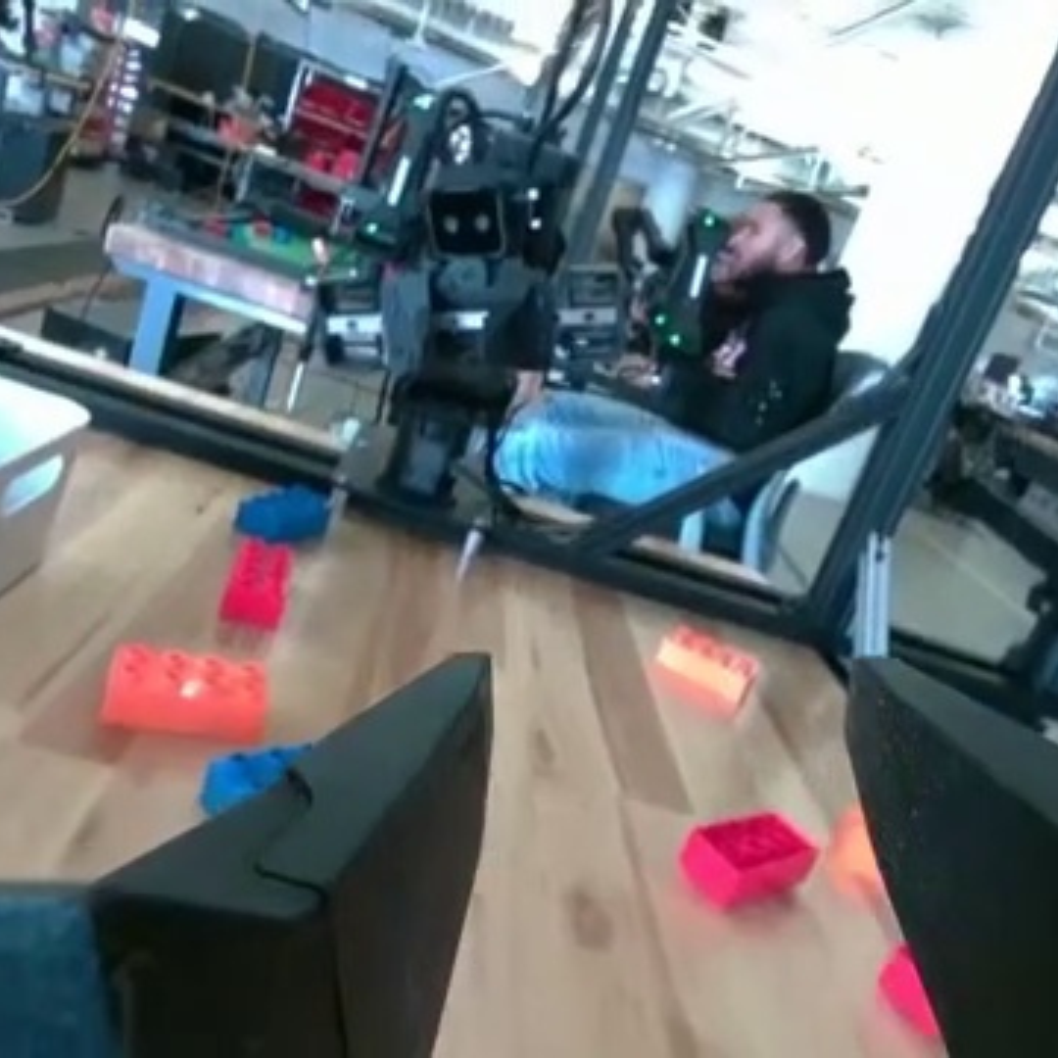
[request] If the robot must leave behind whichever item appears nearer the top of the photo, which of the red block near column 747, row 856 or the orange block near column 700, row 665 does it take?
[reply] the red block
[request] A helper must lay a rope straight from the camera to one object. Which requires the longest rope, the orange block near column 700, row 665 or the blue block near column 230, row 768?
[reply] the orange block
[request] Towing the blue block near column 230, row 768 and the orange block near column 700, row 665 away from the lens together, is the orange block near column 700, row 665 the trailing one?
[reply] no
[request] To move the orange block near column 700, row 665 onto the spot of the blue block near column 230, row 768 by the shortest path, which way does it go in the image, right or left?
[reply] left
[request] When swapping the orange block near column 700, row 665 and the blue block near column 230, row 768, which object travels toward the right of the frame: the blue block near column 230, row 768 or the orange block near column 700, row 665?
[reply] the blue block
